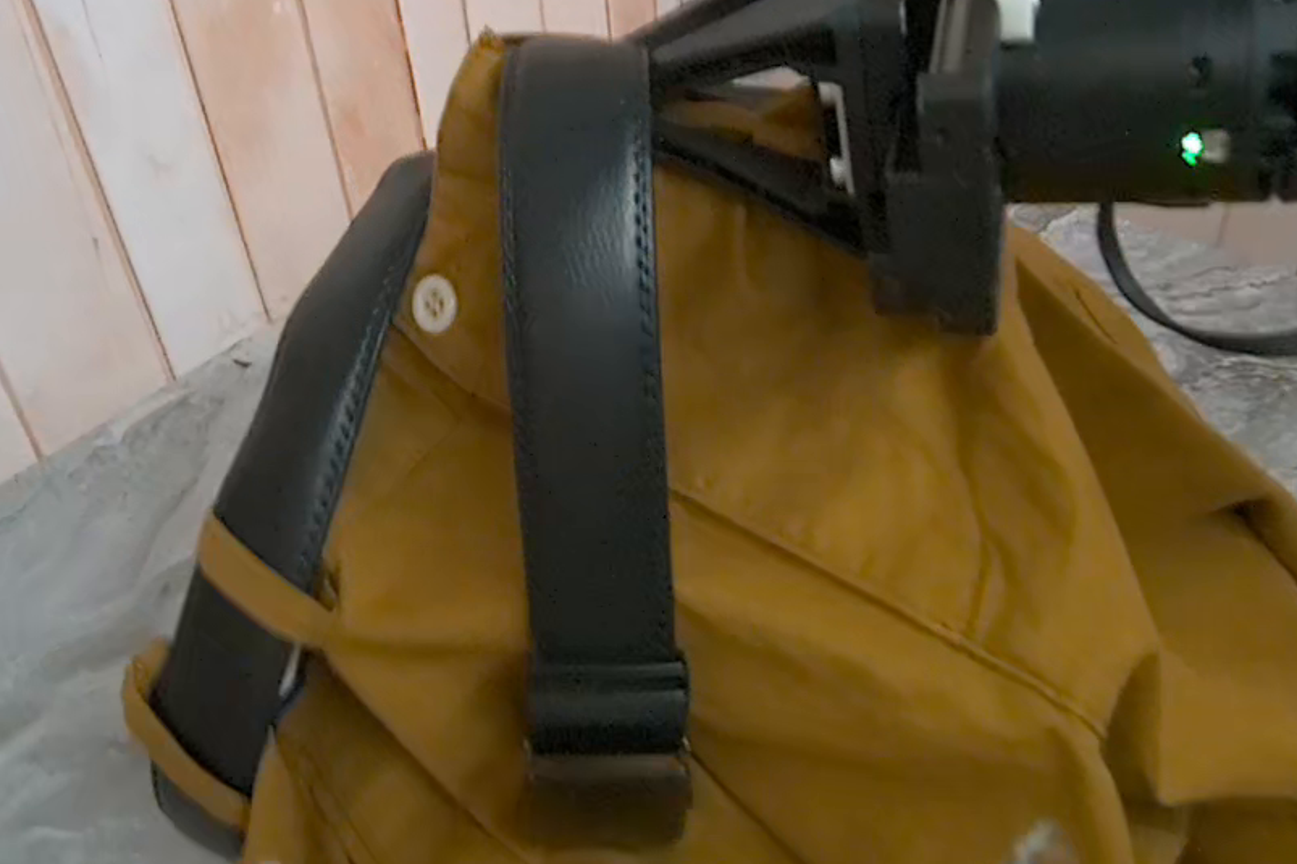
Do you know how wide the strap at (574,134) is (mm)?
33 mm.
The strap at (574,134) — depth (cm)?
23.8 cm.
